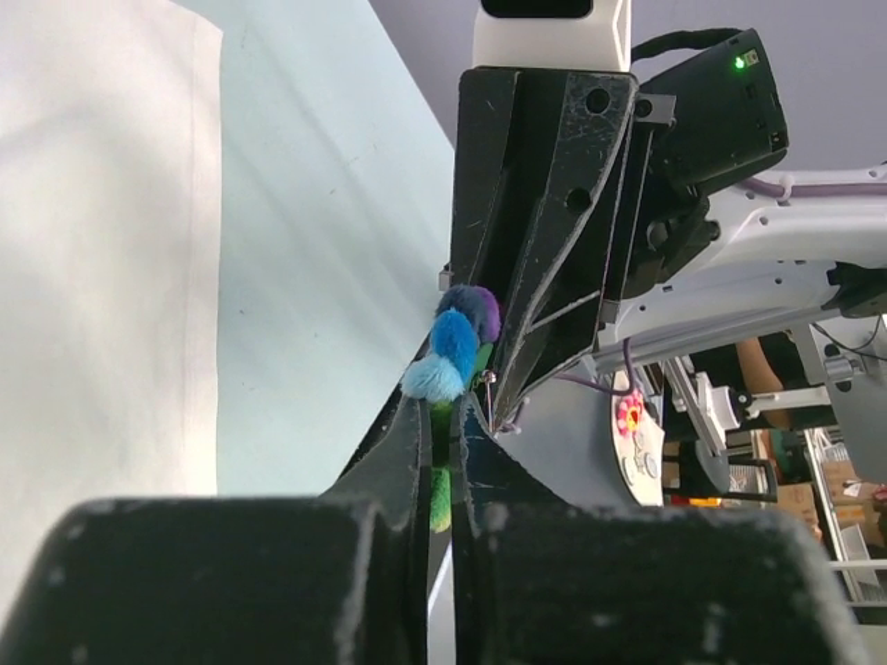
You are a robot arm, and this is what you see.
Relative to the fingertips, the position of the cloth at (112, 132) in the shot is higher.
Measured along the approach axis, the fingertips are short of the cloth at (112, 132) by 22.6 cm.
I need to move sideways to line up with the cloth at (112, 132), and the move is 20.3 cm left.
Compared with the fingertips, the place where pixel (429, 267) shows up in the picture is higher.
